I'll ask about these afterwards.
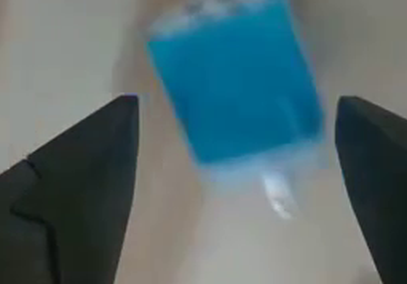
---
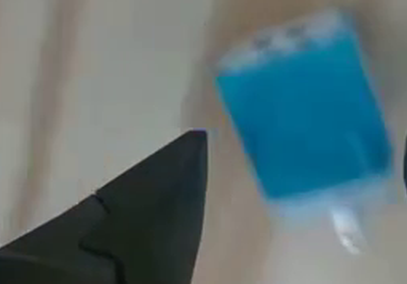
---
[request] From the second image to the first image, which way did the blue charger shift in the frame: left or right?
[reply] left
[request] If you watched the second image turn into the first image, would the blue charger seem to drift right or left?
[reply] left
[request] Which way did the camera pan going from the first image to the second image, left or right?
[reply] left
